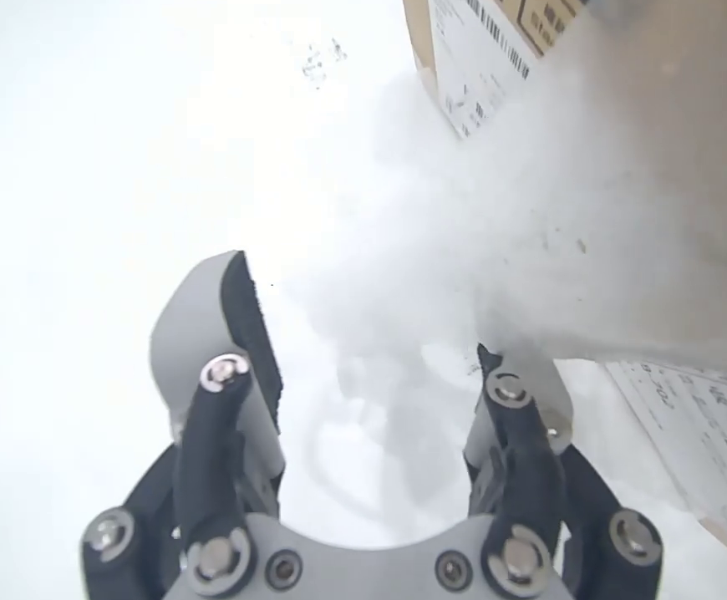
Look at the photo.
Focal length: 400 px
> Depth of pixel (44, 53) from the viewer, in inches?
about 9.1 inches
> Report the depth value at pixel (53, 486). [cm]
about 23.0 centimeters
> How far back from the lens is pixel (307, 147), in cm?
about 19.7 centimeters
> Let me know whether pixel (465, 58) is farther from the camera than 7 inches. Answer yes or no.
no
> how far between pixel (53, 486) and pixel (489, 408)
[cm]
about 26.6 centimeters
